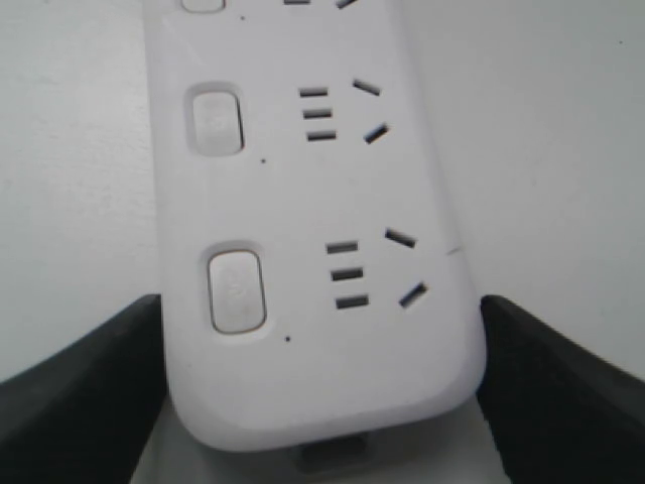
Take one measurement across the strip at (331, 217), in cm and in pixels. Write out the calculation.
Physical span ≈ 6.2 cm
Endpoints: (158, 228), (448, 210)
Span in pixels = √((448 - 158)² + (228 - 210)²) = 291 px
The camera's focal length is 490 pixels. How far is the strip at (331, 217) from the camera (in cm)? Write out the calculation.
Distance from the camera = focal length · physical span / span in pixels = 490 · 6.2 / 291 = 10.4 cm
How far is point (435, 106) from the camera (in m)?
0.162
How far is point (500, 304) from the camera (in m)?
0.113
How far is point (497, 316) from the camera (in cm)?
10.9
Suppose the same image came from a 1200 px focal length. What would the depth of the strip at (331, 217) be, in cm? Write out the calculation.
Distance from the camera = focal length · physical span / span in pixels = 1200 · 6.2 / 291 = 25.6 cm
